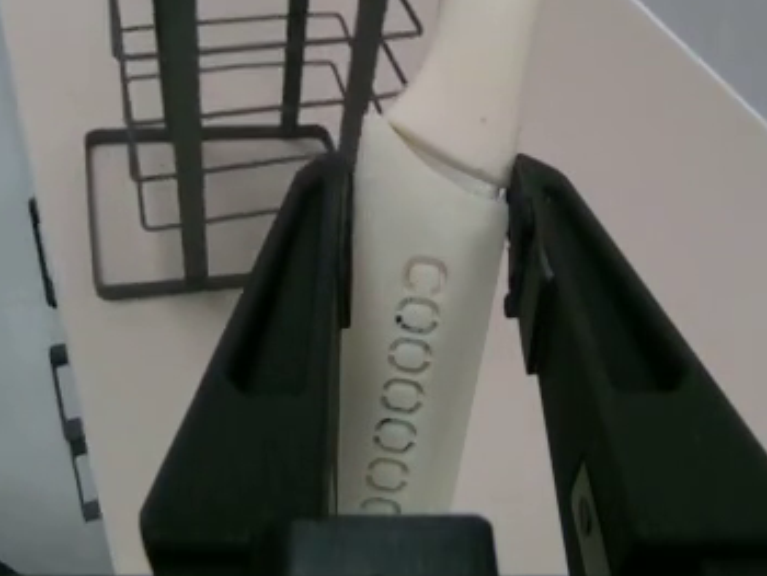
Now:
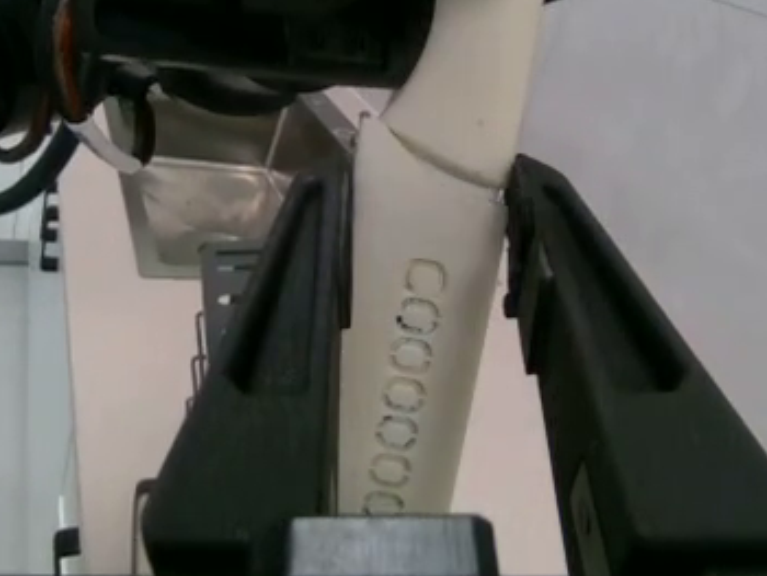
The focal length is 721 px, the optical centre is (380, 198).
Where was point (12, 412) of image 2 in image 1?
[5, 119]
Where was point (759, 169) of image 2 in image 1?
out of view
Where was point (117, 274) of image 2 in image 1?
out of view
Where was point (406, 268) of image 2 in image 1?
moved
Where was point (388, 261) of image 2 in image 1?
moved
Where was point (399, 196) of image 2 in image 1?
moved
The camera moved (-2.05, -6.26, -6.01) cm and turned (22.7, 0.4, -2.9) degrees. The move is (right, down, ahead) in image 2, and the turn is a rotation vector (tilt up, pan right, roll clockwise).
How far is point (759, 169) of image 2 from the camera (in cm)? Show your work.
In image 1: out of view, so can't triangulate
Estimated depth ≈ 76.1 cm
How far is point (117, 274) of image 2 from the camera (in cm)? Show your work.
In image 1: out of view, so can't triangulate
Estimated depth ≈ 67.2 cm
